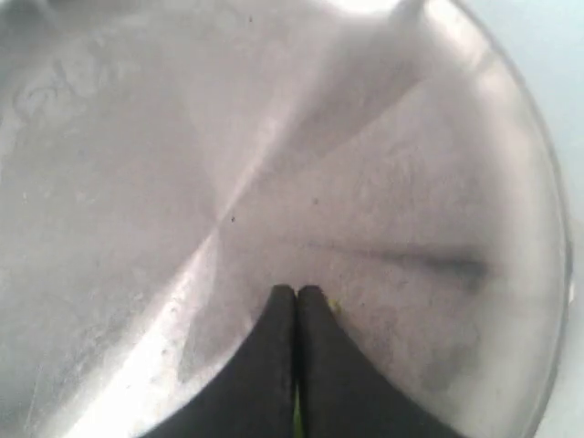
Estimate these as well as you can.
camera-nearest of the spot at (272, 398) and the spot at (522, 46): the spot at (272, 398)
camera range to the spot at (464, 226): 17.4 cm
the spot at (348, 81) distance to camera: 19.3 cm
viewer distance to the spot at (230, 38): 20.1 cm
depth reading for the spot at (489, 76): 19.3 cm
the spot at (271, 183) camera depth: 18.3 cm
